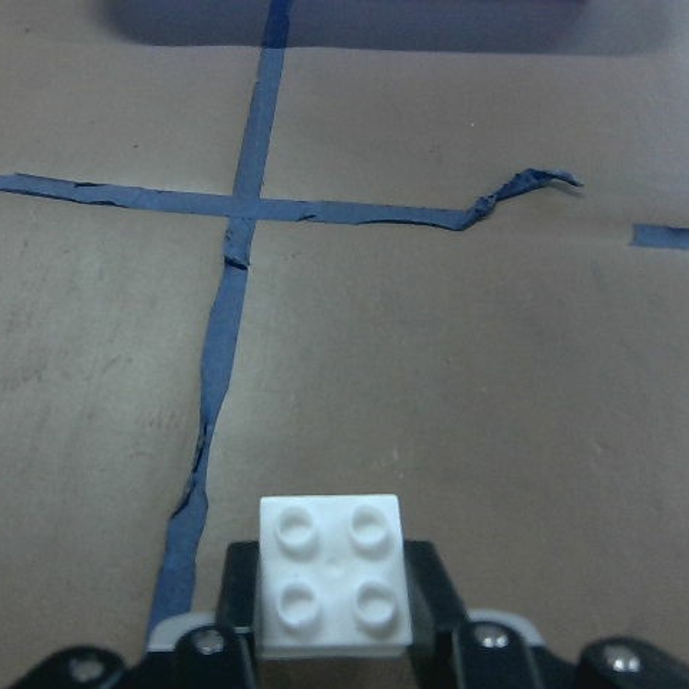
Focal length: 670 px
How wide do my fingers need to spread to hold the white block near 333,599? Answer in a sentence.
The true width of the white block near 333,599 is 3.1 cm.
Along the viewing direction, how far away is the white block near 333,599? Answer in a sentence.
The white block near 333,599 appears at a camera distance of 14.2 cm.
